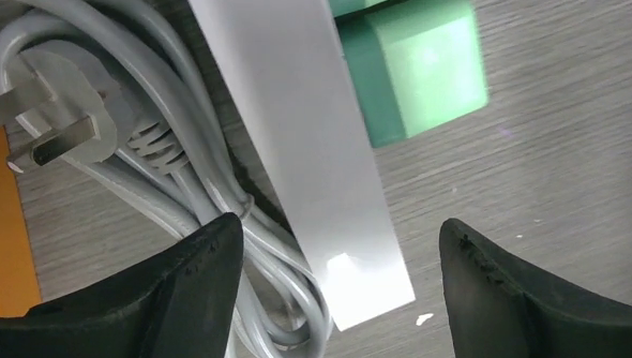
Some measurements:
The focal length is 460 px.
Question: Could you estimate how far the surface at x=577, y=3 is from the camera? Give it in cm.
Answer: 16.9

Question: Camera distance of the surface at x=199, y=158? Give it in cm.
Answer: 15.1

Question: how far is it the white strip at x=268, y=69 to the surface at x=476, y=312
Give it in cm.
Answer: 7.6

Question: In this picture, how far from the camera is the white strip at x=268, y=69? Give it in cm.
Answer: 11.6

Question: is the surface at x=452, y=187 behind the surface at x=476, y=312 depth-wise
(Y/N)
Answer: Y

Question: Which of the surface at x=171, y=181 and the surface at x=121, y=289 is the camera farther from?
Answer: surface at x=171, y=181

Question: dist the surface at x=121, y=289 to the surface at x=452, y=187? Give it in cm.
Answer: 15.5

